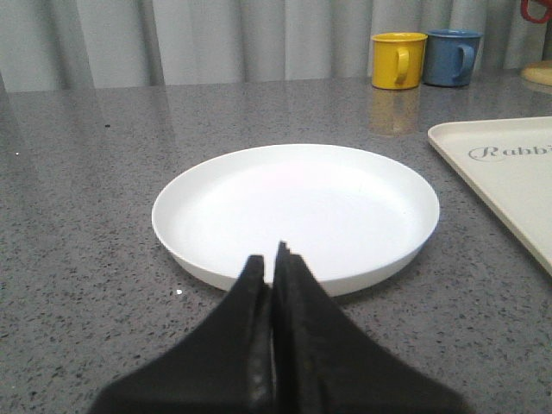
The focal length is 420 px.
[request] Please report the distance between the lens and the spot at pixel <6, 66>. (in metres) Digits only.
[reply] 0.675
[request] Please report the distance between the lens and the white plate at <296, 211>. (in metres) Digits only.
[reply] 0.300
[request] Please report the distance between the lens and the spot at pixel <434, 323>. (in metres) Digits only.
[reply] 0.200
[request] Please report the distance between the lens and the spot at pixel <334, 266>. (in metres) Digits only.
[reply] 0.241
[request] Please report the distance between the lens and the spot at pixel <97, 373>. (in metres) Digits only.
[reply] 0.183
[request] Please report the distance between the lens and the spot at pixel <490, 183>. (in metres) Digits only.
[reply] 0.322
